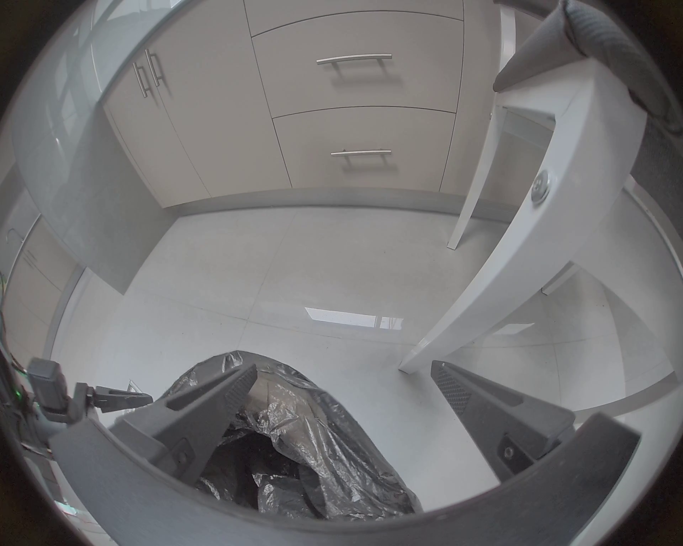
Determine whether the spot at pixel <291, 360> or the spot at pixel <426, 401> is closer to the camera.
the spot at pixel <426, 401>

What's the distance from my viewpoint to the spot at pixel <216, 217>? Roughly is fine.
72cm

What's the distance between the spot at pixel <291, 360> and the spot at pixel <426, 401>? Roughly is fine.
29cm

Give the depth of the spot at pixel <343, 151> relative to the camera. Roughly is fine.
43cm

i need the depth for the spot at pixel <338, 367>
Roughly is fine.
35cm

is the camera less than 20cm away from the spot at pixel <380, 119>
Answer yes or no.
no

